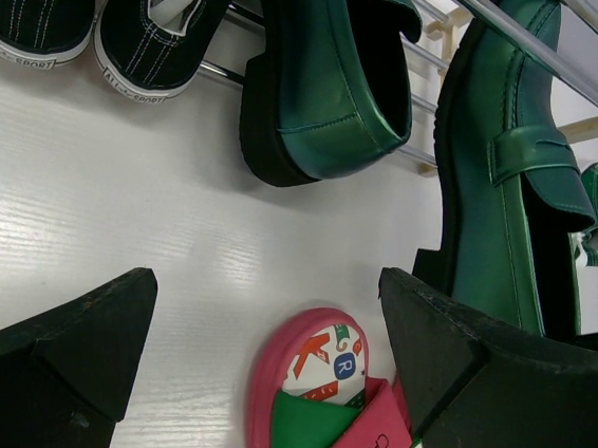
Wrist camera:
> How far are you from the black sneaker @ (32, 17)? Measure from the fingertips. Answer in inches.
6.8
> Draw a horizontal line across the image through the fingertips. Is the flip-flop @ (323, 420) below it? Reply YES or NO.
YES
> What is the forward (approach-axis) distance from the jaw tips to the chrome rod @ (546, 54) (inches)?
5.9
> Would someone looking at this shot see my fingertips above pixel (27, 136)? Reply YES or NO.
NO
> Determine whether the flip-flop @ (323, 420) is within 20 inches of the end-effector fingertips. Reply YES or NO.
YES
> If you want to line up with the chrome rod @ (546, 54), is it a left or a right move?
right
